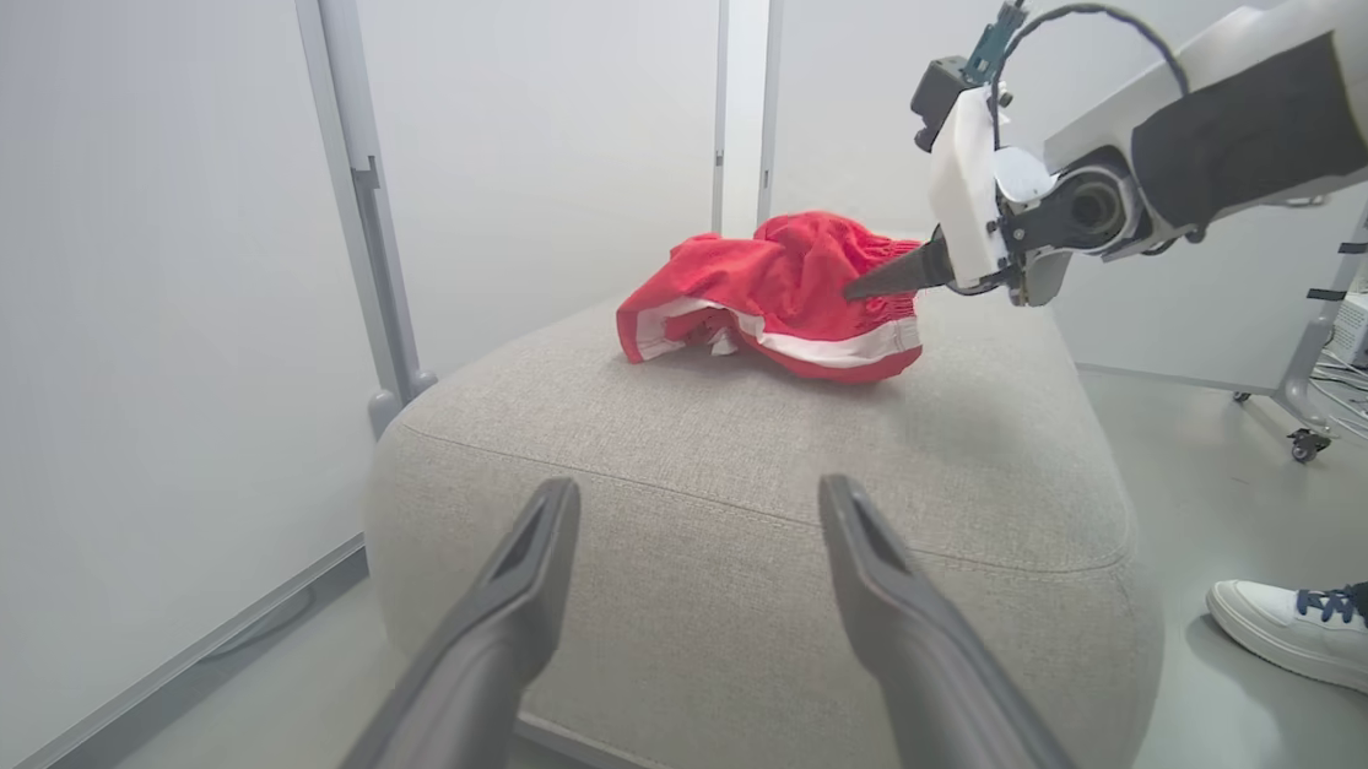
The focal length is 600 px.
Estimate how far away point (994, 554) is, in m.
0.306
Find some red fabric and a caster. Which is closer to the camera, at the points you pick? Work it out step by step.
Red fabric: pixel (772, 279), depth: about 41.2 cm
Caster: pixel (1312, 440), depth: about 101.5 cm
Comparison: 41.2 < 101.5
Closer: red fabric
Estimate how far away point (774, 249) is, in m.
0.408
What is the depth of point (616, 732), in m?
0.409
